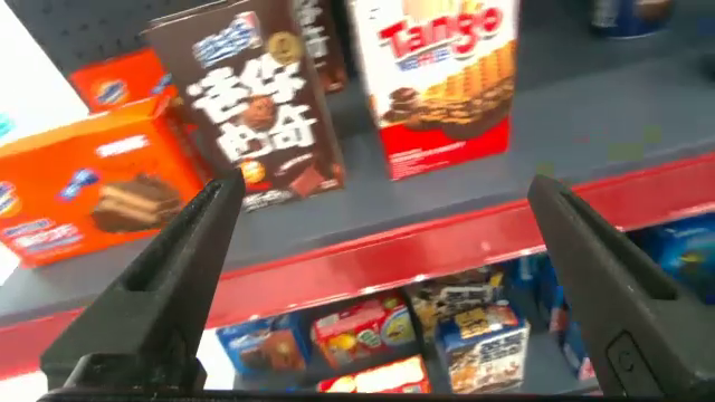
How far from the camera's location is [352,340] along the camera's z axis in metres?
0.59

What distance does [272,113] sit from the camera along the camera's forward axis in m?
0.25

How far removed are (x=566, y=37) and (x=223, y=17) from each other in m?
0.40

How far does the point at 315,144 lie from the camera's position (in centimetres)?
27.0

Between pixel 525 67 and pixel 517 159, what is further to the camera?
pixel 525 67

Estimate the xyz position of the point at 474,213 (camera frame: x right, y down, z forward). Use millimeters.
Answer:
(82, 7, 255)

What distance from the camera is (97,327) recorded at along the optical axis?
0.07m

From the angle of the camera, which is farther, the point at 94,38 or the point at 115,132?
the point at 94,38

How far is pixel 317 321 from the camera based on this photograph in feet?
1.95

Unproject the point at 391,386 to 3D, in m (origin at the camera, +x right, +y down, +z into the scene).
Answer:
(0.047, 0.247, 0.491)

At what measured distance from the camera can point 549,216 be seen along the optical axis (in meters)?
0.11

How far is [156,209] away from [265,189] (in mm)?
94

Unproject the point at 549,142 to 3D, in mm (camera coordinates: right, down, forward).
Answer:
(154, -49, 292)

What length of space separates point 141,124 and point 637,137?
1.180 ft

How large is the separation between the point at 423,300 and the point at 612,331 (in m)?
0.48

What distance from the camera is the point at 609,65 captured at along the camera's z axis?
14.22 inches

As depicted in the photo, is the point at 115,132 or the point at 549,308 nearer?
the point at 115,132

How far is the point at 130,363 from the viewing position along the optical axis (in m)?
0.06

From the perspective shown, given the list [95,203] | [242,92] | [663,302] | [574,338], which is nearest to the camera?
[663,302]

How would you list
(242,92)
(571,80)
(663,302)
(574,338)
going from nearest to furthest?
(663,302)
(242,92)
(571,80)
(574,338)

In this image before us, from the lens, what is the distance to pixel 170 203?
298mm

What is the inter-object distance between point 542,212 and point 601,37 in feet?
1.36

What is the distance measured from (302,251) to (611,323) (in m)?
0.21
